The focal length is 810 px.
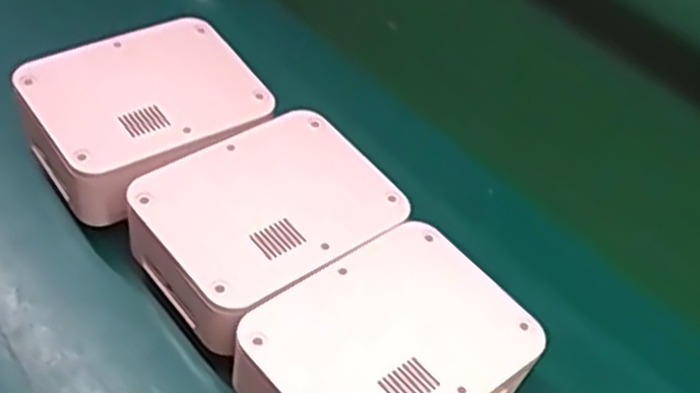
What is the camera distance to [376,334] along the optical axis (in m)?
0.374

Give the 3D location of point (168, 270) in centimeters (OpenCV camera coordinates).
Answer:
(-9.3, 3.8, 40.7)

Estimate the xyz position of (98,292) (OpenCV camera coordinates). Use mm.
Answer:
(-141, 54, 441)

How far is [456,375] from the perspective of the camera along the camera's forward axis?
366 mm

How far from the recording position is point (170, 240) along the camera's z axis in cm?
39.3

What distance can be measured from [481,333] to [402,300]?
0.132 ft

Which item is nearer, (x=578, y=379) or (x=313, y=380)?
(x=313, y=380)

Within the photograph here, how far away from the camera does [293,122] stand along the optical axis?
0.465 metres

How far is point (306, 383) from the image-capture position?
0.352 meters

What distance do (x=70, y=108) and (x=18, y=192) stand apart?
5.9 centimetres

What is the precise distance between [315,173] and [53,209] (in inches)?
6.15

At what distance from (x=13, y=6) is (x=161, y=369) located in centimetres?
34.0

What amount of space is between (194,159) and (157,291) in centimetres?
7.4

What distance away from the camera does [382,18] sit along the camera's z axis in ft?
2.045

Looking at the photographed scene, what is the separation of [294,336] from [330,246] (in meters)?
0.058

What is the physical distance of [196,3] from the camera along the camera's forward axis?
59.3 cm

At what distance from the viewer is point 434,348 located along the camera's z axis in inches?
14.72

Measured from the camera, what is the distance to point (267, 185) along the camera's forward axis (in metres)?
0.427

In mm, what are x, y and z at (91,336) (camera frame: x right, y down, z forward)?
(-140, 76, 423)
